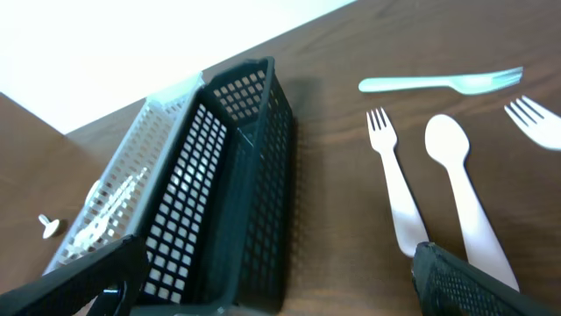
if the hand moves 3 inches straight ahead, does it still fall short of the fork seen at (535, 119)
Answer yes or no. yes
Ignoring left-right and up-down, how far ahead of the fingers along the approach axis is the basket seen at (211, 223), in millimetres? roughly 205 millimetres
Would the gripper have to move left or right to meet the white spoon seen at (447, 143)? right
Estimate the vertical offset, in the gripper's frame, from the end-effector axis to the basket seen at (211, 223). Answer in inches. down by 5.6 inches
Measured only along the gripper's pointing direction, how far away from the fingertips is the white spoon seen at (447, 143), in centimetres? roughly 17.2 centimetres
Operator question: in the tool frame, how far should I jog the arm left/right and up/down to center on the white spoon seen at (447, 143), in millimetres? right by 156 millimetres, down by 26 millimetres
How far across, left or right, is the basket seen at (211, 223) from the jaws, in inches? left by 3.2 inches
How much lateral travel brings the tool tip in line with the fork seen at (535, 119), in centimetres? right by 21.4 centimetres
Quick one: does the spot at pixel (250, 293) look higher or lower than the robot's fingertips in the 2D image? lower
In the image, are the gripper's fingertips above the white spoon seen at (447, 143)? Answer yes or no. no
